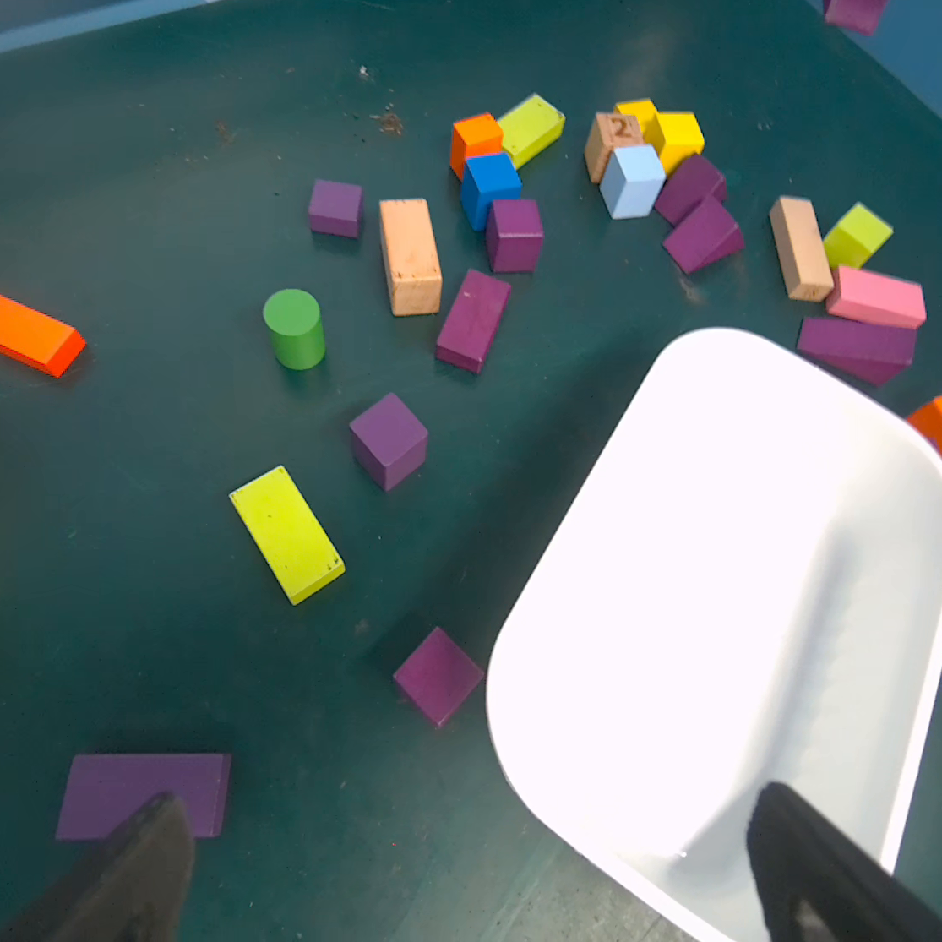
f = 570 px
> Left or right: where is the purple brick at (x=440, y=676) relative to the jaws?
Left.
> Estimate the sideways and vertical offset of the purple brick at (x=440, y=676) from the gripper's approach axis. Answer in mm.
Left: 11 millimeters, down: 95 millimeters.
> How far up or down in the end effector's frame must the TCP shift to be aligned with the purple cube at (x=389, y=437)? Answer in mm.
Down: 25 millimeters.
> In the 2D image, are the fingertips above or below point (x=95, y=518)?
Below.
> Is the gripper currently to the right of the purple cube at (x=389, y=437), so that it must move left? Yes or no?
Yes.
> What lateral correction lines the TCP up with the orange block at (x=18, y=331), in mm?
Left: 236 millimeters.
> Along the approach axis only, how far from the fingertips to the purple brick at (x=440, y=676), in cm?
12.1 centimeters.
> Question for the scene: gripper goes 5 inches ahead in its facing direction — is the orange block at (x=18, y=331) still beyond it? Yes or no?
Yes.
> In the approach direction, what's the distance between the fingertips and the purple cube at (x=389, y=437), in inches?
7.9 inches.
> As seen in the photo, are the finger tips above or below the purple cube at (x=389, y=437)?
Below.
